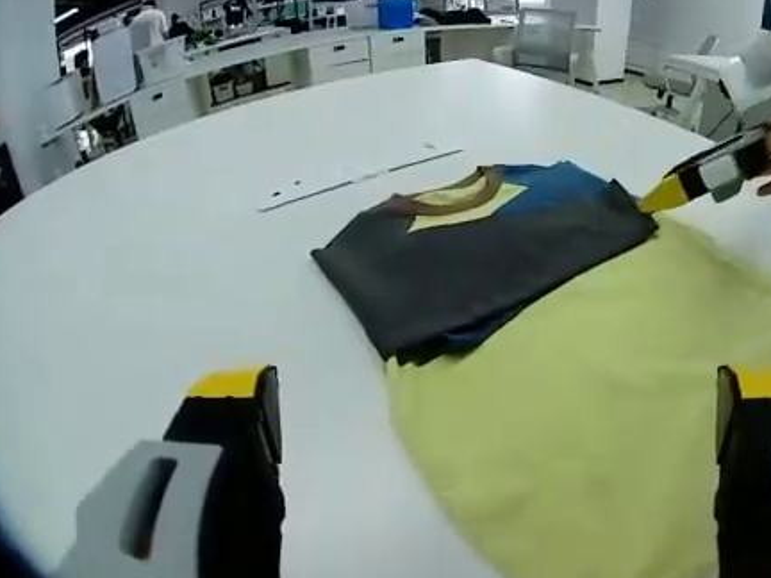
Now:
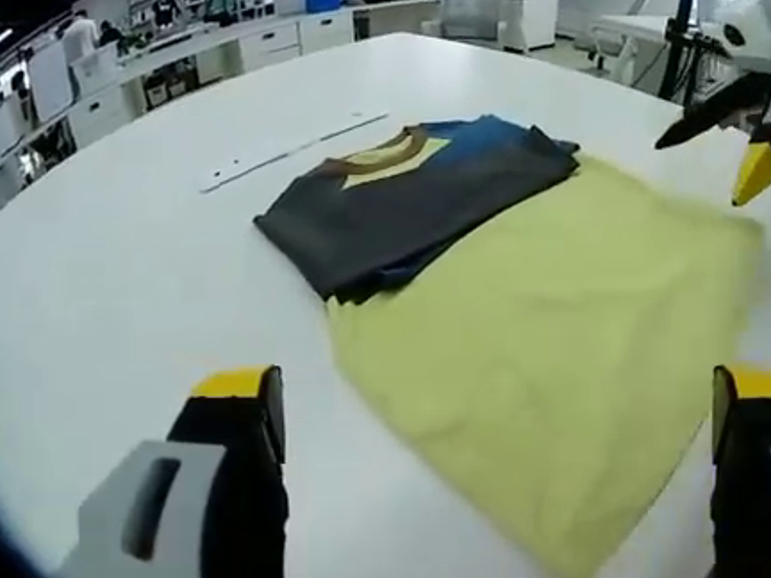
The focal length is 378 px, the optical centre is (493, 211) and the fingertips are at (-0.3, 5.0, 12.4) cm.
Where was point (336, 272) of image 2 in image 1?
[398, 327]
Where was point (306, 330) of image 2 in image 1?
[362, 389]
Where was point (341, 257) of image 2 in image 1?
[404, 311]
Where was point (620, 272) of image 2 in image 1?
[695, 352]
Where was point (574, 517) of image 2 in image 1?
out of view
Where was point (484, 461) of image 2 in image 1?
[535, 545]
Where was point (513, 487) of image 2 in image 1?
[559, 573]
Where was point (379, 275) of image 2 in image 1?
[444, 339]
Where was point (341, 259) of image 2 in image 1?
[404, 313]
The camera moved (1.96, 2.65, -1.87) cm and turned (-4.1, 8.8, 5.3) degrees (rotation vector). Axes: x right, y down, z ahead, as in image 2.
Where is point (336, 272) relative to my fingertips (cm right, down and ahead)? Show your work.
In image 1: (398, 327)
Lens distortion: too large to triangulate
Estimated depth ≈ 25.5 cm
Right of the camera ≈ -11.4 cm
Down from the camera ≈ 4.4 cm
From the fingertips = (right, down, depth) - fingertips = (-11.4, 4.4, 25.5) - (-0.3, 5.0, 12.4) = (-11.1, -0.6, 13.1) cm
Would closing now pinch that exact spot? no
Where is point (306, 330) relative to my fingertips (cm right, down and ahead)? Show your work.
In image 1: (362, 389)
Lens distortion: too large to triangulate
Estimated depth ≈ 22.5 cm
Right of the camera ≈ -12.8 cm
Down from the camera ≈ 8.1 cm
From the fingertips = (right, down, depth) - fingertips = (-12.8, 8.1, 22.5) - (-0.3, 5.0, 12.4) = (-12.5, 3.1, 10.1) cm
Would closing now pinch that exact spot? no
